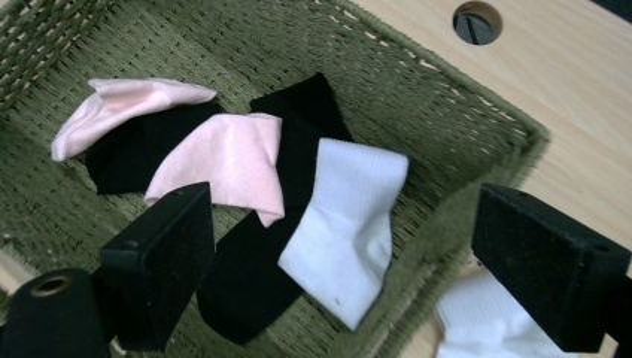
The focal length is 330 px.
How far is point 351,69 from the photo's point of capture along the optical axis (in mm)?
248

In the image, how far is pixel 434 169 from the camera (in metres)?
0.287

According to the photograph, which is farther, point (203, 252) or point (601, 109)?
point (601, 109)

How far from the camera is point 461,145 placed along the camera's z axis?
23.4 cm

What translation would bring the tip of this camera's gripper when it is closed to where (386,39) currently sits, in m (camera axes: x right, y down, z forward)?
(0.034, -0.091, 0.083)

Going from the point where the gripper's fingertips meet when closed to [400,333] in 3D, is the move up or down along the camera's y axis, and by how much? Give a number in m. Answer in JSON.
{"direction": "down", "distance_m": 0.072}

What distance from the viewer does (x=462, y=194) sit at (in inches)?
9.00

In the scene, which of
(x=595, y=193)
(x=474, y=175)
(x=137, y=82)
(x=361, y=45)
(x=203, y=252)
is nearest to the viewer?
(x=203, y=252)

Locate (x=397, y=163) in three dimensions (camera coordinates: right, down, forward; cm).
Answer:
(6.2, -1.2, 24.7)

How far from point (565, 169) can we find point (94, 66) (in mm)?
454

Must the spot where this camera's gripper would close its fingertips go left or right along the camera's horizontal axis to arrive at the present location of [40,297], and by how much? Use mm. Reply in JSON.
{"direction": "left", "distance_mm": 56}

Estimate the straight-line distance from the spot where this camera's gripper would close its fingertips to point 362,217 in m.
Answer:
0.146

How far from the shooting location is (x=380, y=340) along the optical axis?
0.180 metres

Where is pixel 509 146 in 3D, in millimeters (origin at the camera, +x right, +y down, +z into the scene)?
(116, -19, 194)

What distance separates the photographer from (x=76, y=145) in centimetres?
26.7

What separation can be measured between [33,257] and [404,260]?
0.270 meters

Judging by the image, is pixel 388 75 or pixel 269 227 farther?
pixel 269 227

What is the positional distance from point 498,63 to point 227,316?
13.29 inches

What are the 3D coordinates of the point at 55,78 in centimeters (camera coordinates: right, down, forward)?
(-25.2, -9.8, 31.3)

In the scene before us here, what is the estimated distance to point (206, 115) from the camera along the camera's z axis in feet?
0.948

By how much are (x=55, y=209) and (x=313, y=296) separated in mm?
245

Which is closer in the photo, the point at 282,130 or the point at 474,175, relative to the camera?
the point at 474,175

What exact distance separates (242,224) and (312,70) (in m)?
0.150

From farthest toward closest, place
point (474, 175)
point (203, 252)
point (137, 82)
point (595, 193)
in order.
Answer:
1. point (595, 193)
2. point (137, 82)
3. point (474, 175)
4. point (203, 252)

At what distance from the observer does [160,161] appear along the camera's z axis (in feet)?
0.907

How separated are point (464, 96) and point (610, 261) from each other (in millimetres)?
149

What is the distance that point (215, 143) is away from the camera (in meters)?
0.274
